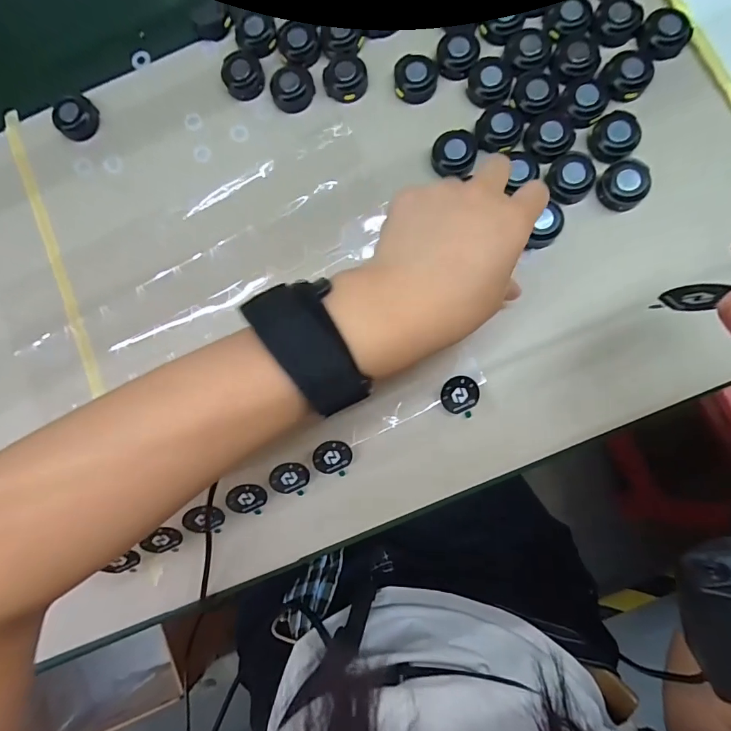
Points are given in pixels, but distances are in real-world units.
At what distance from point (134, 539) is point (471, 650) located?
0.245 m

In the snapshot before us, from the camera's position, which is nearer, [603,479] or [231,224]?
[231,224]

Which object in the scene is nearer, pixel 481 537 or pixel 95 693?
pixel 481 537

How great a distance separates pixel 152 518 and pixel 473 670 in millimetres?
239

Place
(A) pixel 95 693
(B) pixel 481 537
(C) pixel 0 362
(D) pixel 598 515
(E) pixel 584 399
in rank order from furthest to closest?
1. (D) pixel 598 515
2. (A) pixel 95 693
3. (B) pixel 481 537
4. (C) pixel 0 362
5. (E) pixel 584 399

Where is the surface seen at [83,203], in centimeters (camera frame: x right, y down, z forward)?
(-20.5, -11.8, 31.6)

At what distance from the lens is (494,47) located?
0.971ft

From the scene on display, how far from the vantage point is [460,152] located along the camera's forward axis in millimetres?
285

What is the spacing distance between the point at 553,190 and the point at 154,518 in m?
0.288

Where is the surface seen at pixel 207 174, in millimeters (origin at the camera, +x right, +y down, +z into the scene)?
(-114, -137, 313)

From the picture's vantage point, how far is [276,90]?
1.001 ft

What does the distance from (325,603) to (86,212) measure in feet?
1.196

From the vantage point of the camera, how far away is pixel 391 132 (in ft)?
0.975

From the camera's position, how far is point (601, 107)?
28.3cm

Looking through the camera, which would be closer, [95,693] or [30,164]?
[30,164]

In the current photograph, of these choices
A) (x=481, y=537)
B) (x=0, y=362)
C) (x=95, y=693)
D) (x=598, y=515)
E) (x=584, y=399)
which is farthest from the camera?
(x=598, y=515)

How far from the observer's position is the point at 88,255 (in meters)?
0.309

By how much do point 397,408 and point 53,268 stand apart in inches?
10.53

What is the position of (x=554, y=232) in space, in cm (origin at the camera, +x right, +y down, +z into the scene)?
(11.9, -8.4, 27.4)

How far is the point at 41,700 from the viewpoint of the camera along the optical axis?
28.24 inches

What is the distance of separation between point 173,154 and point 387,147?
6.13 inches

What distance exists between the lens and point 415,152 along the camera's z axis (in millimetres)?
291

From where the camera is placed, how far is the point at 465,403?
0.268m
